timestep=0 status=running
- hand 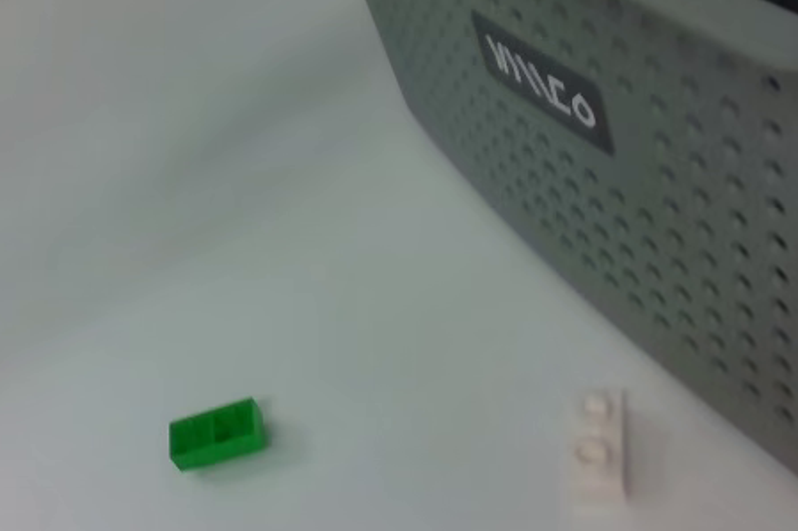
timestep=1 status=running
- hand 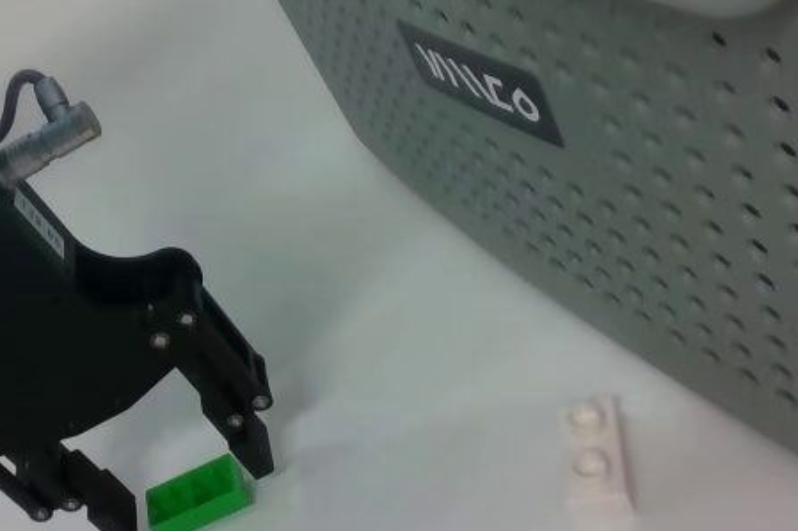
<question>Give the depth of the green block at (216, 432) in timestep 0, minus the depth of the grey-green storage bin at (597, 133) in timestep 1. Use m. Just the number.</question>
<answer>0.142</answer>
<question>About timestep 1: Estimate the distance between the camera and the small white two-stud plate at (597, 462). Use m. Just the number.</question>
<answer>0.289</answer>
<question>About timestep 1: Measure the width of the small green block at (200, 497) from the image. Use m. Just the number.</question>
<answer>0.018</answer>
